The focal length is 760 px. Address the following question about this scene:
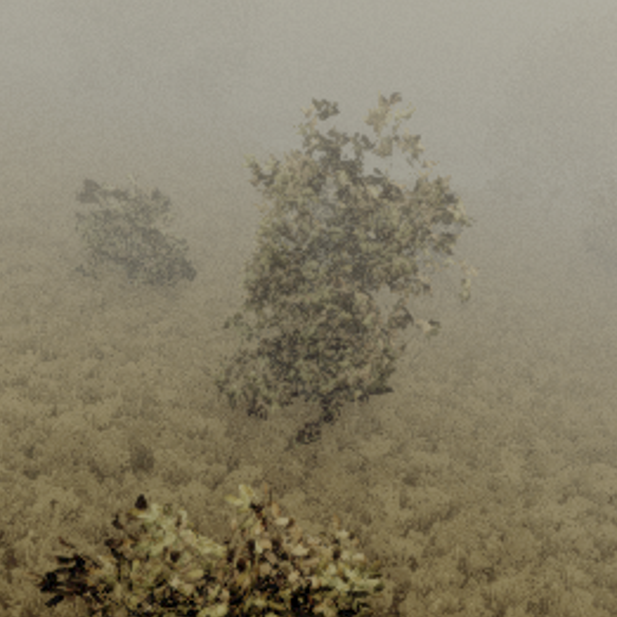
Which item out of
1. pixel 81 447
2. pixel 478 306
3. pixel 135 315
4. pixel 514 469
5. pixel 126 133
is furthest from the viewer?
pixel 126 133

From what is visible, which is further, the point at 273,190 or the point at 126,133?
the point at 126,133

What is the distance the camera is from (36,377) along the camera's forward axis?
16145mm

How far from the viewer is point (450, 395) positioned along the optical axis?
61.4 ft

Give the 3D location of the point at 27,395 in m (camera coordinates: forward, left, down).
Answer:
(16.05, 5.15, 1.67)

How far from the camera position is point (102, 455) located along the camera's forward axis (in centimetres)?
1407

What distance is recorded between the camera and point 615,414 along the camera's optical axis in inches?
726

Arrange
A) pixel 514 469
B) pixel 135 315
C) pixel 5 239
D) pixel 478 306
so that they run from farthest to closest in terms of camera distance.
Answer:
pixel 478 306, pixel 5 239, pixel 135 315, pixel 514 469

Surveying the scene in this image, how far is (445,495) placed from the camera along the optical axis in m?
13.8

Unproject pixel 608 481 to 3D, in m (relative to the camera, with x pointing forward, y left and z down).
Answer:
(14.80, -6.23, 3.61)

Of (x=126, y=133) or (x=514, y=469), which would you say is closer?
(x=514, y=469)

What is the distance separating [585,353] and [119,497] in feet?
53.5

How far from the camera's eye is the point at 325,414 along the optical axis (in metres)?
14.2

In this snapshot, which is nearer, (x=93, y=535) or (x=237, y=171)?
(x=93, y=535)

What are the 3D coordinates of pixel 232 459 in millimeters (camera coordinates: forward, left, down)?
(14922, 1282, 2847)

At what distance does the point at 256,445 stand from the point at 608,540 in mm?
6773
